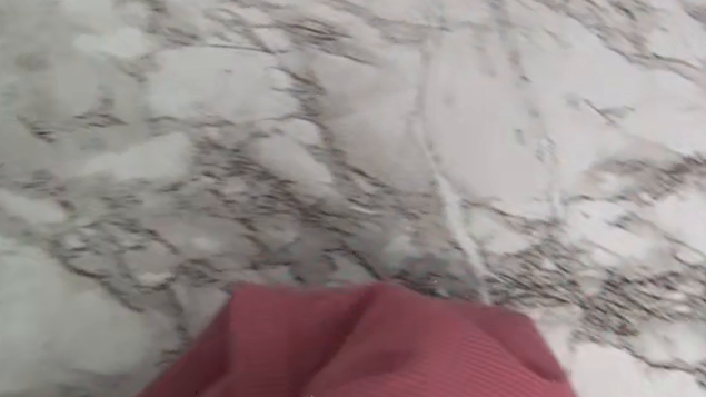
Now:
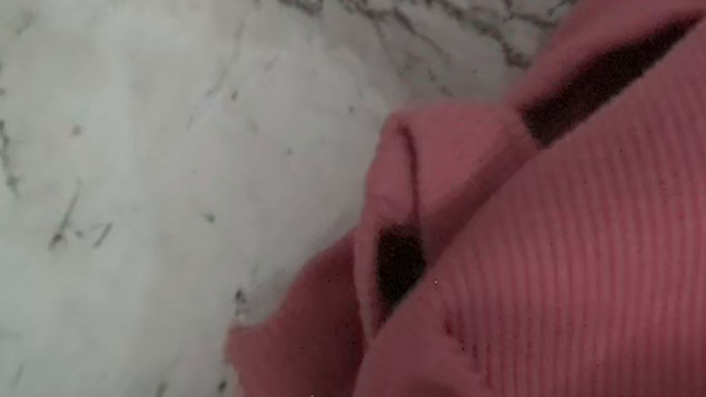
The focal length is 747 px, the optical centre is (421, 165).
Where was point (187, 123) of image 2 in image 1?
out of view
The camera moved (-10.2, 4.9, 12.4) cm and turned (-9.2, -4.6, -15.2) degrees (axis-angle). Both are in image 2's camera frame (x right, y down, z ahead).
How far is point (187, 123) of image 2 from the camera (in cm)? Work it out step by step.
In image 1: out of view, so can't triangulate
Depth: about 11.7 cm
